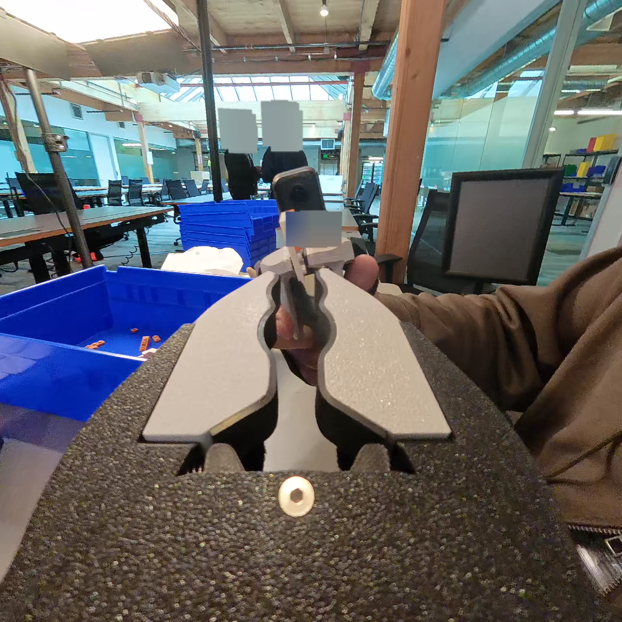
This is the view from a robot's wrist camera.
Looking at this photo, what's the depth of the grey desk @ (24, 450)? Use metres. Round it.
Around 0.27 m.
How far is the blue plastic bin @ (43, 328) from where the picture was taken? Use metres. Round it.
That's 0.38 m.
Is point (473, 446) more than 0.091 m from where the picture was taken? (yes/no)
no
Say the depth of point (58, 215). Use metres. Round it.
Roughly 2.32 m.
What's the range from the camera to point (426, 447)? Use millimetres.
Maybe 64 mm.
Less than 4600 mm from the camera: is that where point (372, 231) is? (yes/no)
yes
